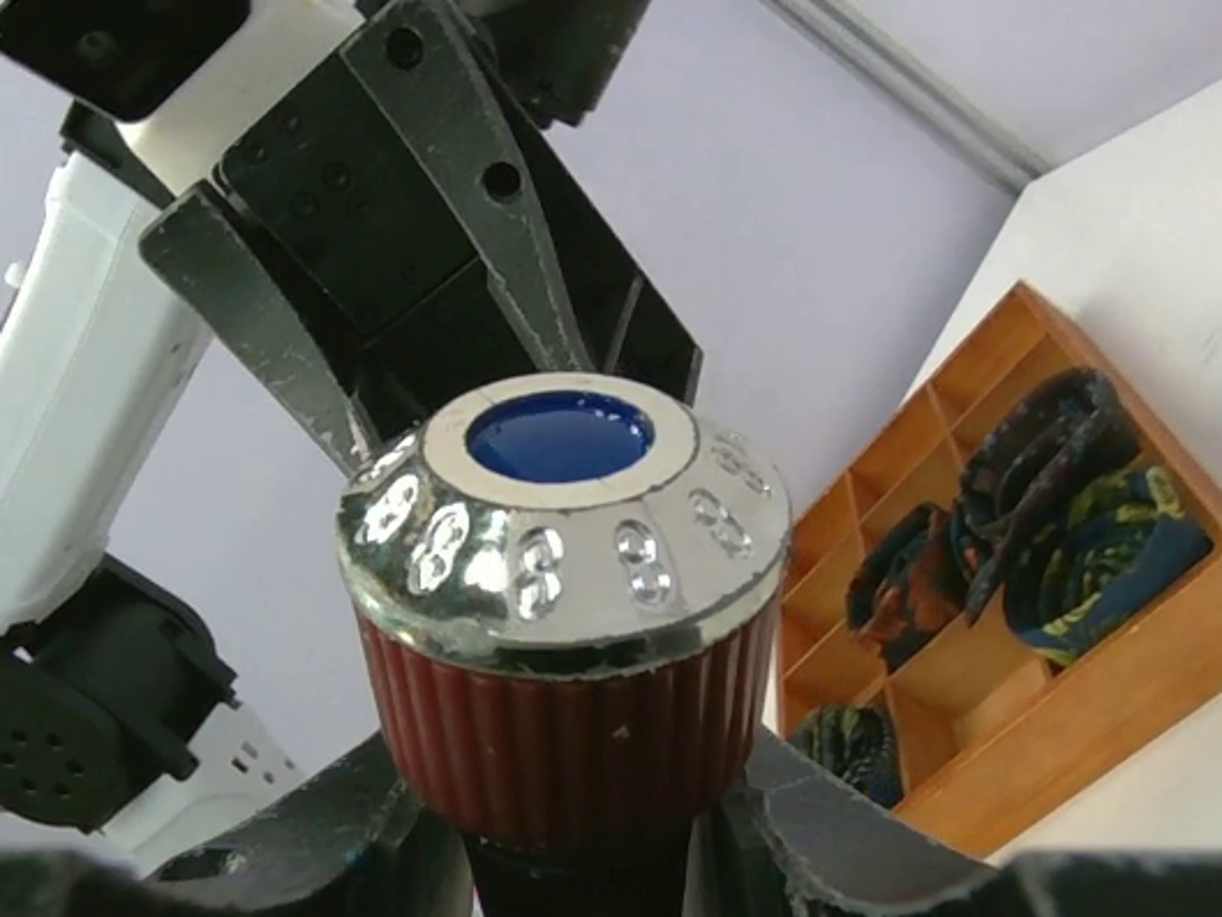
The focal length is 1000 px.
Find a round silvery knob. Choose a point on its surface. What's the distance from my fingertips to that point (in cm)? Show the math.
Where the fingertips would meet: at (575, 670), depth: about 15.0 cm
Round silvery knob: at (567, 525), depth: about 7.4 cm
Ahead = object depth - fingertip depth = 7.4 - 15.0 = -7.6 cm
Right of the fingertips: about 0.0 cm
Down from the fingertips: about -1.9 cm
Total distance = sqrt(ahead^2 + right^2 + down^2) = sqrt((-7.6)^2 + 0.0^2 + (-1.9)^2) = 7.8 cm
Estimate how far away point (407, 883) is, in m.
0.074
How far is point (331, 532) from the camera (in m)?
0.773
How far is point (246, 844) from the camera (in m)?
0.078
